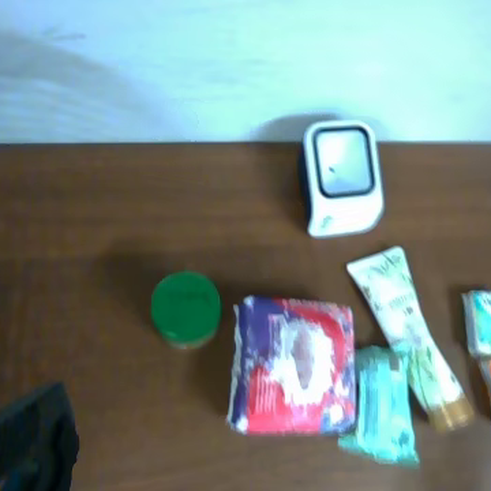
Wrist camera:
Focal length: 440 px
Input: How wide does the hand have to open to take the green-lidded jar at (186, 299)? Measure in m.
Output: 0.064 m
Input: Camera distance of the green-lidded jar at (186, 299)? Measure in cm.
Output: 42.9 cm
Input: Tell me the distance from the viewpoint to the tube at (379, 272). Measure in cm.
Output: 54.7 cm
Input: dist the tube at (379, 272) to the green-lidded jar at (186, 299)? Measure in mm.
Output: 241 mm
